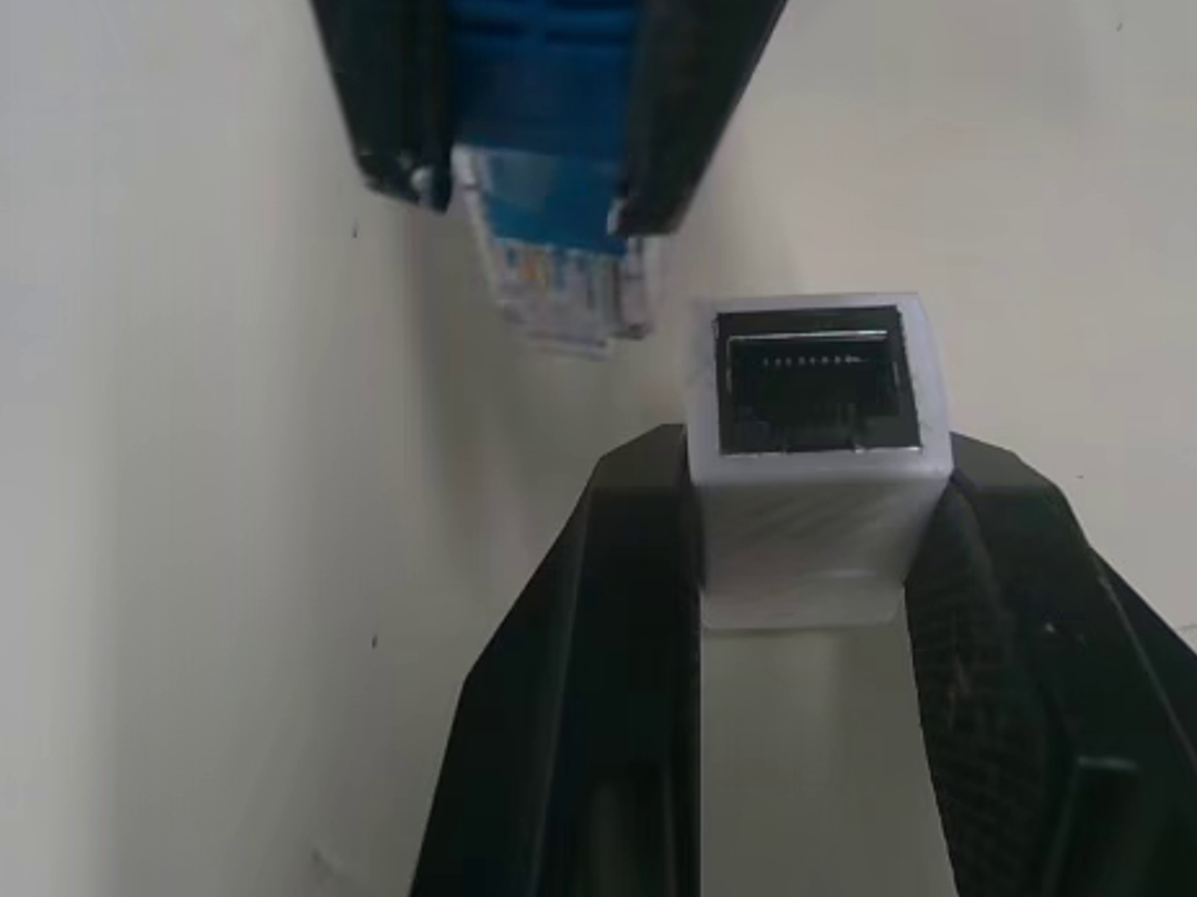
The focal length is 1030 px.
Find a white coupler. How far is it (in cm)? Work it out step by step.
Pixel: (815, 435)
Opposite edges: (692, 466), (950, 457)
Size in pixels = √((950 - 692)² + (466 - 457)²) = 258 px
True size ≈ 2.0 cm
Depth = focal length × true size / size in pixels = 1030 × 2.0 / 258 = 8.0 cm
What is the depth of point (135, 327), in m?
0.118
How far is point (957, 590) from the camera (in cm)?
7.5
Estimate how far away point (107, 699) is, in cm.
10.4
